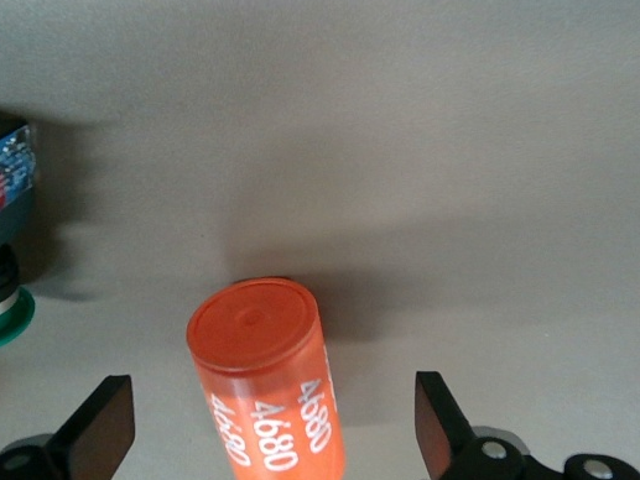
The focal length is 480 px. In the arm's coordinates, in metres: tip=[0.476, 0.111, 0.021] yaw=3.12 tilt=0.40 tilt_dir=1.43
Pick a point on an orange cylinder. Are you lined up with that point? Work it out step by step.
Orange cylinder: pixel (266, 390)
Spot straight below the gripper: (277, 384)
Error right in the picture ≈ -0.002 m
Error up in the picture ≈ 0.007 m
Picture right, in the arm's axes = (cos(yaw), sin(yaw)) = (cos(3.12), sin(3.12)) = (-1.000, 0.022)
Picture up, in the arm's axes = (-sin(yaw), cos(yaw)) = (-0.022, -1.000)
Move = error right × picture right + error up × picture up = -0.002 × (-1.000, 0.022) + 0.007 × (-0.022, -1.000) = (0.002, -0.007) m
Target = tip + move = (0.476, 0.111) + (0.002, -0.007) = (0.478, 0.104) m
Length of the move = √(0.002² + (-0.007)²) = 0.007 m
Lined up (within 0.02 m)? 0.007 < 0.02, so yes
